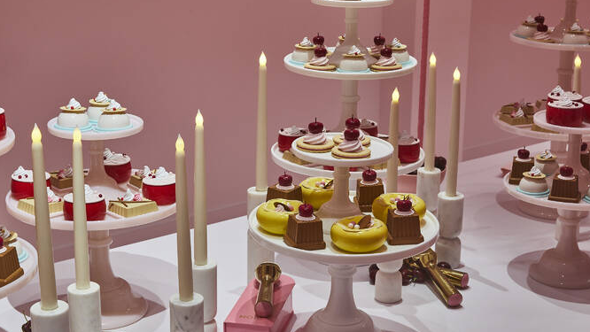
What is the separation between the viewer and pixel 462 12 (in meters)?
3.56

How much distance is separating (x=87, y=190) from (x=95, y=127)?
21cm

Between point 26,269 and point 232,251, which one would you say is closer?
point 26,269

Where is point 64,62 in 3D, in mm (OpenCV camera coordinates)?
(-759, -341, 2794)

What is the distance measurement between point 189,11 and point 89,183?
118 cm

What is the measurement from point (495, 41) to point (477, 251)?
6.77 ft

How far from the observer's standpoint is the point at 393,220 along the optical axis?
1660 millimetres

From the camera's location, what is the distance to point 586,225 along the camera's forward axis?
8.53 feet

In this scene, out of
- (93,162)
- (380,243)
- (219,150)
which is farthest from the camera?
(219,150)

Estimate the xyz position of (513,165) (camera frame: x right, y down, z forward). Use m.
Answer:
(0.62, 0.00, 2.41)

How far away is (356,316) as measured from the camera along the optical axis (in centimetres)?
178

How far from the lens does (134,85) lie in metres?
3.00

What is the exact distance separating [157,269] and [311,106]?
5.02ft

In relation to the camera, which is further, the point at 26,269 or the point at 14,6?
the point at 14,6

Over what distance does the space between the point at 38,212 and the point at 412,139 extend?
118cm

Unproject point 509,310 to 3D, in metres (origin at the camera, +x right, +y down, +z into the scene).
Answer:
(0.51, 0.34, 2.01)

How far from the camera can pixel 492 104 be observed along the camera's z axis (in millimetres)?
4299

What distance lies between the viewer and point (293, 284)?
1903 millimetres

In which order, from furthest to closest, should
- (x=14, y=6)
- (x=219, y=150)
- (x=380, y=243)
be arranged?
(x=219, y=150)
(x=14, y=6)
(x=380, y=243)

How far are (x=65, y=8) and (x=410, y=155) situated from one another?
1247 mm

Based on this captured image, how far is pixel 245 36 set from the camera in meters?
3.24

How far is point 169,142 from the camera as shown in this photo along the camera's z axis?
10.3ft
